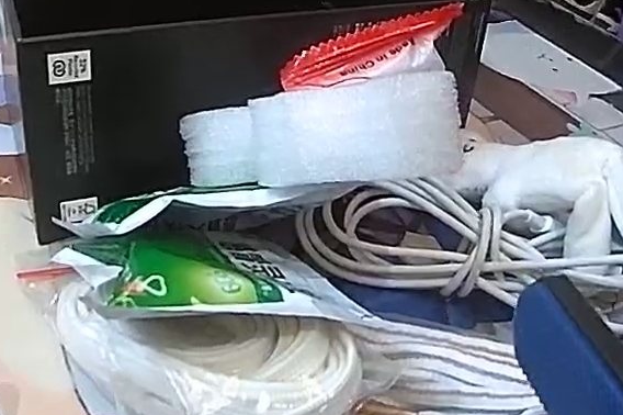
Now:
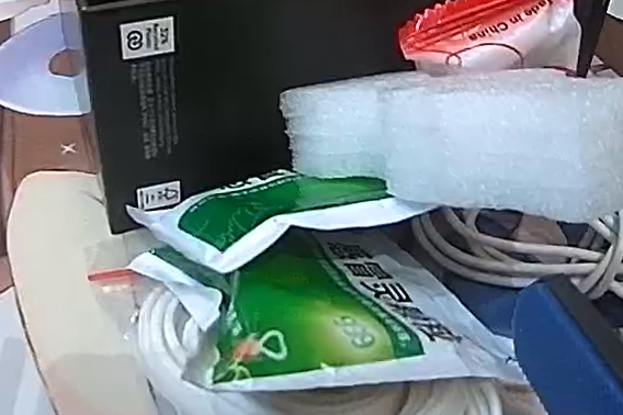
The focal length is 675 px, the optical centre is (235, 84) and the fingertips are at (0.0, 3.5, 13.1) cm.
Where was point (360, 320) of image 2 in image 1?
[230, 275]
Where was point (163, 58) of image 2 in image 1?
[82, 85]
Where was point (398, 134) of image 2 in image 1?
[264, 132]
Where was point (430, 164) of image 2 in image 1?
[288, 152]
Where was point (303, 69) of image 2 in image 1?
[201, 101]
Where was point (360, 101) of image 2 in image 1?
[239, 115]
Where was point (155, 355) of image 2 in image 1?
[70, 328]
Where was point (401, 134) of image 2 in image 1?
[266, 132]
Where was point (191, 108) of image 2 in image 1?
[106, 133]
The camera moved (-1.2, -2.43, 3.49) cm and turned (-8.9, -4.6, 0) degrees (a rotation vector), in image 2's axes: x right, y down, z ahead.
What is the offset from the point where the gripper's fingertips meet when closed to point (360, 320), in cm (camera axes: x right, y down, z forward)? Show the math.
Same point in image 1: (230, 275)
Lens distortion: large, but it has little effect on this depth
Corrected for the turn = (230, 275) rotated by (8.9, 4.6, 0) degrees = (284, 166)
Disparity in y = 166 - 320 = -154 px
Pixels from centre = 166 - 84 = 82 px
Depth = (focal length * move down - pixels from centre * move ahead) / disparity = (675 * (-2.43) - 82 * 3.49) / (-154) = (-1640.25 - 286.18) / (-154) = -1926.43 / (-154) = 12.5 cm
Right of the camera ~ 2.5 cm
Down from the camera ~ 4.6 cm
From the fingertips = (right, down, depth) - fingertips = (2.5, 4.6, 12.5) - (0.0, 3.5, 13.1) = (2.5, 1.1, -0.6) cm
Between the fingers? maybe
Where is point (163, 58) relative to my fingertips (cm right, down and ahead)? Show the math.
Same point in image 1: (82, 85)
Lens distortion: small
Corrected for the turn = (82, 85) rotated by (8.9, 4.6, 0) degrees = (137, -20)
Disparity in y = -20 - 58 = -78 px
Pixels from centre = -20 - 84 = -104 px
Depth = (focal length * move down - pixels from centre * move ahead) / disparity = (675 * (-2.43) - (-104) * 3.49) / (-78) = (-1640.25 - (-362.96)) / (-78) = -1277.29 / (-78) = 16.4 cm
Right of the camera = (x - centre x) * depth / focal length = (163 - 235) * 16.4 / 675 = -1.7 cm
Down from the camera = (y - centre y) * depth / focal length = (58 - 84) * 16.4 / 675 = -0.6 cm
From the fingertips = (right, down, depth) - fingertips = (-1.7, -0.6, 16.4) - (0.0, 3.5, 13.1) = (-1.7, -4.1, 3.3) cm
Between the fingers? no
